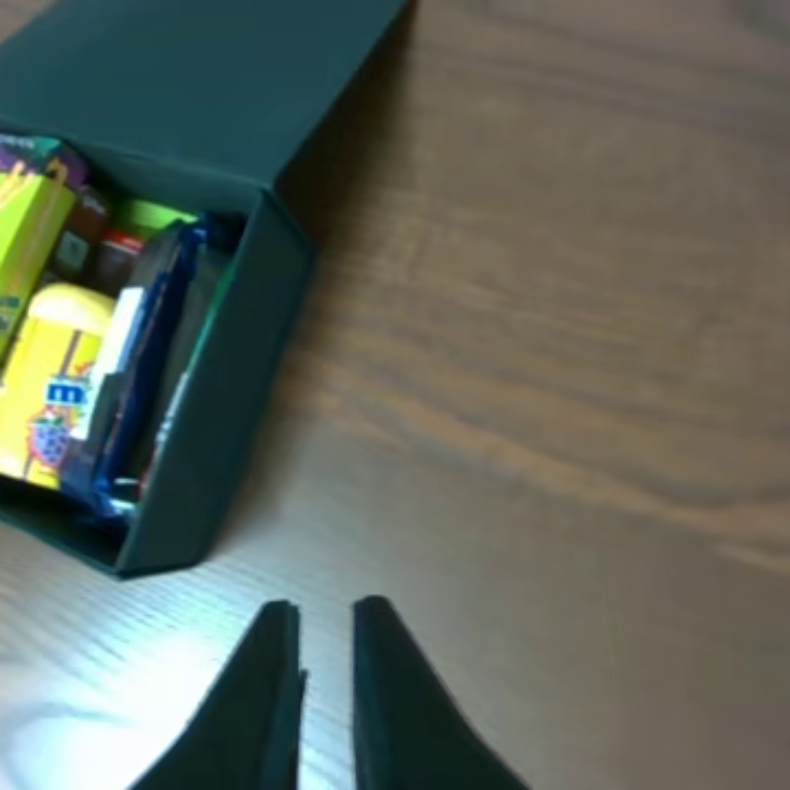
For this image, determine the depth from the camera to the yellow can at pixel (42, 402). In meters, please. around 0.320 m
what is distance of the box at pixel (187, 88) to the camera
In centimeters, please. around 35.6 cm
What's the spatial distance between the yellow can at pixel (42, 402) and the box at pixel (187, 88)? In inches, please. around 6.7 in
